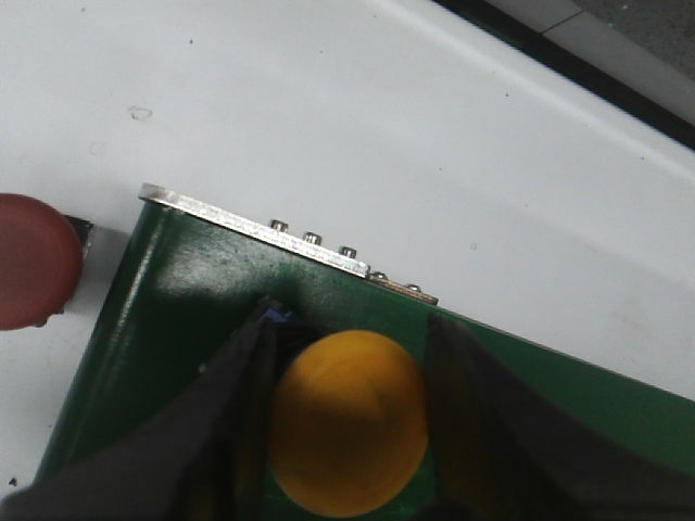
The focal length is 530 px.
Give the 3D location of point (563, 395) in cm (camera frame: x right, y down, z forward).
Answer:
(9.0, 6.7, 22.6)

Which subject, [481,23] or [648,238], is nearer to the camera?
[481,23]

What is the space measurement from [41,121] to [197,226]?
100mm

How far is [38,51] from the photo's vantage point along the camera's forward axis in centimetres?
22.1

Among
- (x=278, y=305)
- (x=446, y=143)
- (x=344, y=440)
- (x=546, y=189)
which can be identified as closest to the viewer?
(x=344, y=440)

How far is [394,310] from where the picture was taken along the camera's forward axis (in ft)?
0.654

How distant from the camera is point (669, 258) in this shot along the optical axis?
0.351 meters

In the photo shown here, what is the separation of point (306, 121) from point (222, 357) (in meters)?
0.179

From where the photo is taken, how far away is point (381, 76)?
0.279m

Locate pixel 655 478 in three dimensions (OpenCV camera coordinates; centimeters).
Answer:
(3.7, 2.9, 6.4)

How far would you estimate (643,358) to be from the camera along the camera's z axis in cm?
33.9

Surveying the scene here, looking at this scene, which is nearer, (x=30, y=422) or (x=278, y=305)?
(x=278, y=305)

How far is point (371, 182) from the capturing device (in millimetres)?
275

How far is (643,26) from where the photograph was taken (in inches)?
9.96

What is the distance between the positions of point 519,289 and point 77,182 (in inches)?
9.15

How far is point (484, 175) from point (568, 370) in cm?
11.8

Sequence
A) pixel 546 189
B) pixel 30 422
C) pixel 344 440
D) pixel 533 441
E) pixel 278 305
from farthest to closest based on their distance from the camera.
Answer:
pixel 546 189 > pixel 30 422 > pixel 278 305 > pixel 344 440 > pixel 533 441

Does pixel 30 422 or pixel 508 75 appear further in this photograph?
pixel 508 75

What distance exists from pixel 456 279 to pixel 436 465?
181 millimetres

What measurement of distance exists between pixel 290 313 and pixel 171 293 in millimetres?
40

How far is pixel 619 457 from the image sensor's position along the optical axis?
0.069m

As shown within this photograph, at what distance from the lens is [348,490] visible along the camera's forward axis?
0.114 metres

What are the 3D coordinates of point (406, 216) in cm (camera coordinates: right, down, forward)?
(3.1, -1.1, 28.1)
